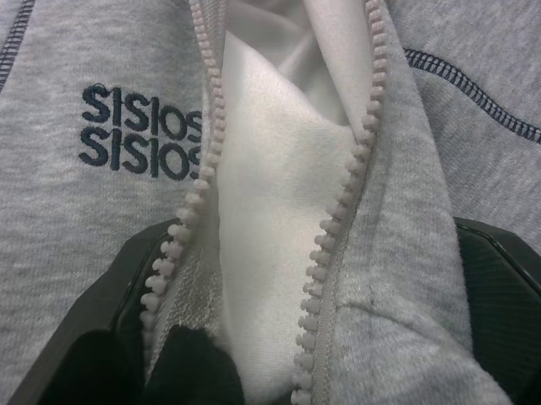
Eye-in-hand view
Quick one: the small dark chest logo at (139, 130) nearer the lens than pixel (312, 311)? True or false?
false
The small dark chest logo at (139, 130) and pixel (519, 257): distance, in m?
0.097 m
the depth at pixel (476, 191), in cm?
10.0 cm
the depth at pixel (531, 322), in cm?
5.9 cm
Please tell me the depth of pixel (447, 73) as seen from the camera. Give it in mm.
111 mm
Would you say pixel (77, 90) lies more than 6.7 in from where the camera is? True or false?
false
